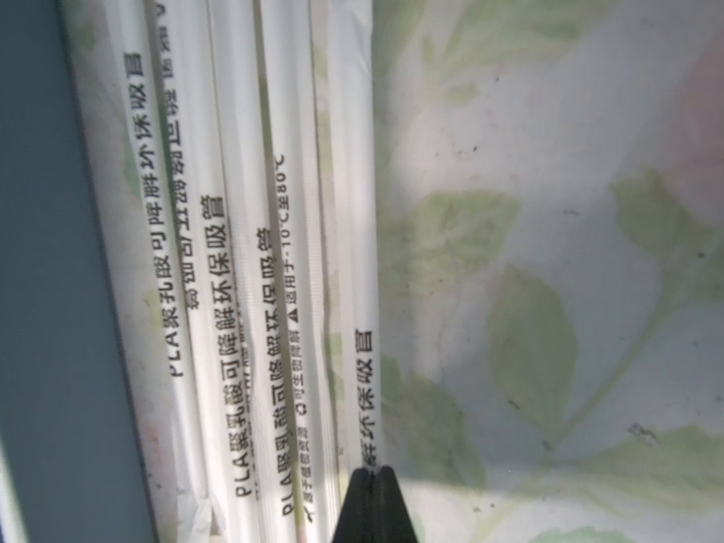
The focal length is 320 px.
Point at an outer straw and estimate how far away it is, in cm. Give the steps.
Pixel: (350, 199)
Edge pixels: (338, 235), (376, 234)
Apparent span = √((376 − 338)² + (235 − 234)²) = 38 px
True span ≈ 1.1 cm
Depth = focal length × true span / apparent span = 320 × 1.1 / 38 = 9.3 cm
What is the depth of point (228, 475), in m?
0.110
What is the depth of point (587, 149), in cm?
8.7
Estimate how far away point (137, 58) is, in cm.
9.2
